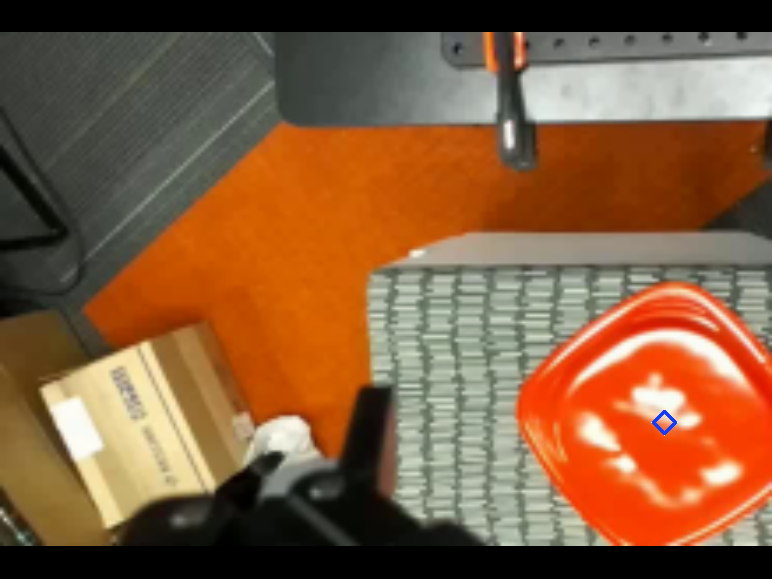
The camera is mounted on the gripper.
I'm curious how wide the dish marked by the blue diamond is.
Around 10 in across.

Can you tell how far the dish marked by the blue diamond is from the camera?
31 in.

